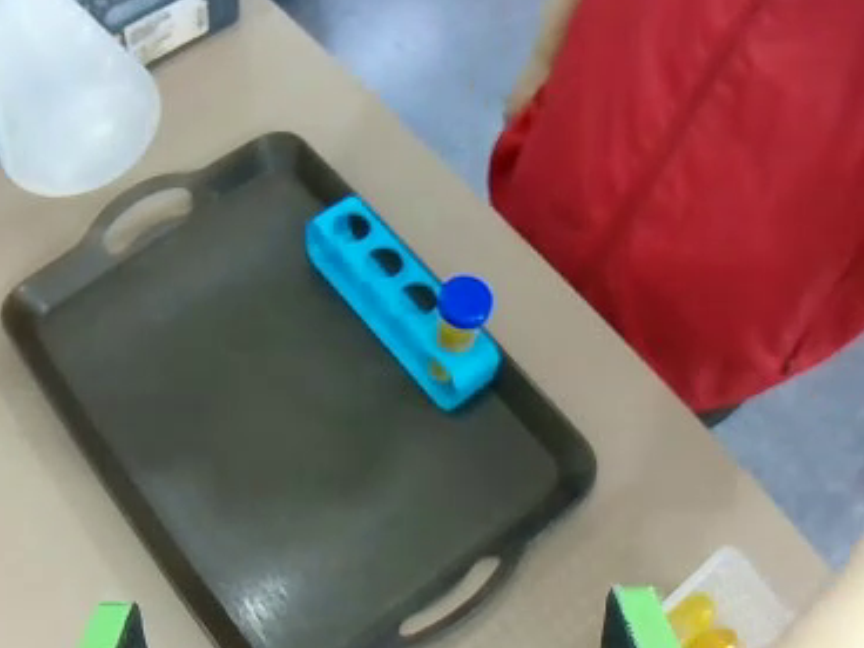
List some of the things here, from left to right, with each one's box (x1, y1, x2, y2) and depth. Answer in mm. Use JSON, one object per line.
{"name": "blue tube rack", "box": [305, 197, 502, 411], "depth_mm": 594}
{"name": "yellow vial", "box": [437, 319, 479, 352], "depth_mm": 564}
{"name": "yellow vial", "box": [667, 592, 716, 646], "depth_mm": 527}

